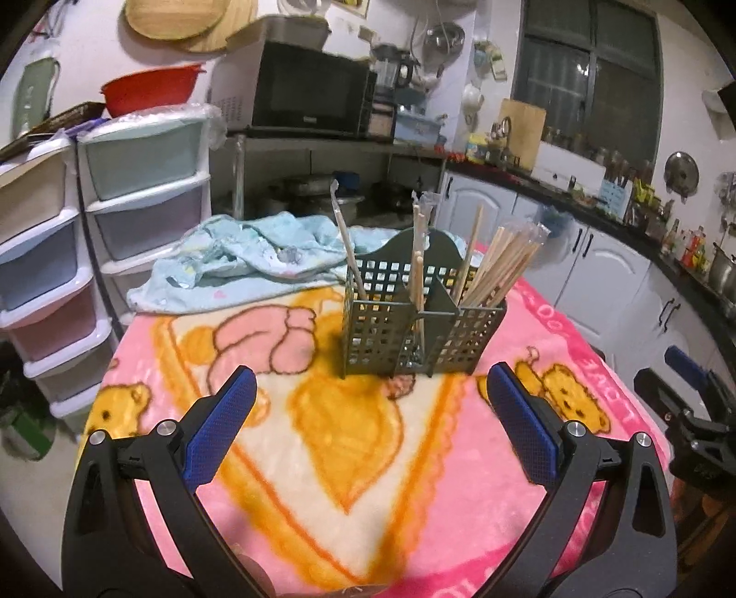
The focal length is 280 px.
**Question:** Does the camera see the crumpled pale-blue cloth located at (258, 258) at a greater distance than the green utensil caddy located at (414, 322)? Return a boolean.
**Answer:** True

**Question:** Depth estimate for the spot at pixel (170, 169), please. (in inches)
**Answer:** That's 19.4 inches.

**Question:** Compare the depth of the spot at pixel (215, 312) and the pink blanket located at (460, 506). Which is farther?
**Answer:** The spot at pixel (215, 312), it's more distant.

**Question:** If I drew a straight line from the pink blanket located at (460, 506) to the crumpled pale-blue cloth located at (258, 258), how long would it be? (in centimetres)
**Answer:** Approximately 45.1 centimetres.

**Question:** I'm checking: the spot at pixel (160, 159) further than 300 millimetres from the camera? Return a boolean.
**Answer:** True

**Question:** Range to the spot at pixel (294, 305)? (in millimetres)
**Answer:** Roughly 412 millimetres from the viewpoint.

